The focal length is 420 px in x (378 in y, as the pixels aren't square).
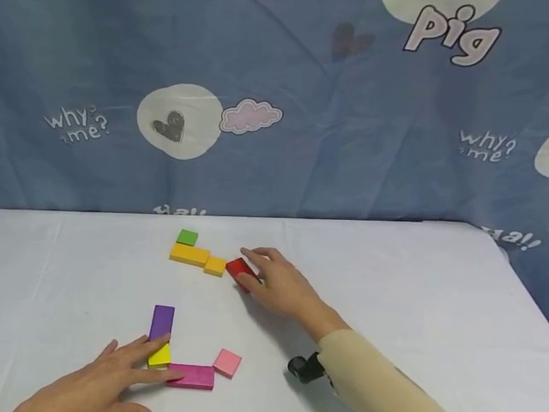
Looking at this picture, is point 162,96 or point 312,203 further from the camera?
point 312,203

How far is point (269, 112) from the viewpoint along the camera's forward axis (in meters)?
0.622

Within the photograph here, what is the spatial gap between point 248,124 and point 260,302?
289 millimetres

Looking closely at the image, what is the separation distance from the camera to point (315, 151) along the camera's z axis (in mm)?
696

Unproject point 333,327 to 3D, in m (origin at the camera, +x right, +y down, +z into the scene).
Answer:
(0.067, 0.158, 0.502)

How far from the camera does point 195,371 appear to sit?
52.0 cm

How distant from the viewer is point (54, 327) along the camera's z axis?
0.515 meters

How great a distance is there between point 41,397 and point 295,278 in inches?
13.55

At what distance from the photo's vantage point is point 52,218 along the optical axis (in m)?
0.652

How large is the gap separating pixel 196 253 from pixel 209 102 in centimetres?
26.1

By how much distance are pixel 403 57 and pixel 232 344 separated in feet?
1.587

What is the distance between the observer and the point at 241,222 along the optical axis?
0.743 m

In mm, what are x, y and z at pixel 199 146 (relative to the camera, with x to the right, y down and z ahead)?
(-113, -101, 625)

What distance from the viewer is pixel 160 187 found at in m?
0.676

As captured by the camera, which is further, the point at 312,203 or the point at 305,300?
the point at 312,203

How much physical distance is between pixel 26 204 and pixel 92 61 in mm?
327

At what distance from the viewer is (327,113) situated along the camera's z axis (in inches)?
25.56

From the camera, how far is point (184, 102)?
559 millimetres

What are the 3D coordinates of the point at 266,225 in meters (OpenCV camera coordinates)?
(-0.015, 0.038, 0.749)

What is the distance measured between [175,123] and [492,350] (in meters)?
0.569
